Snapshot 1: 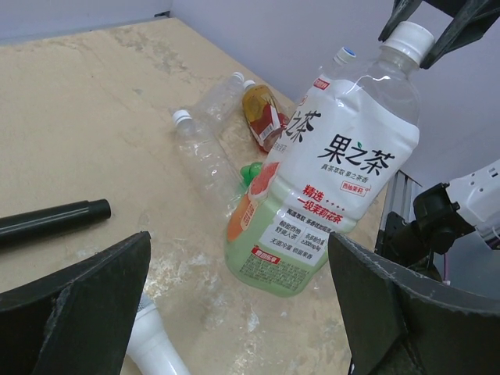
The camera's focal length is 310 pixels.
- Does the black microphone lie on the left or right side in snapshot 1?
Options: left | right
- left
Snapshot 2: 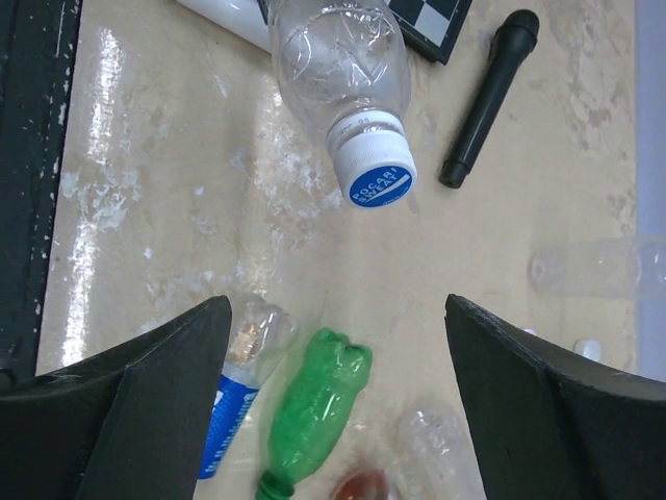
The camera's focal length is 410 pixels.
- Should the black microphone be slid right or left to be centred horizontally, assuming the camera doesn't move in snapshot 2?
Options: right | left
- left
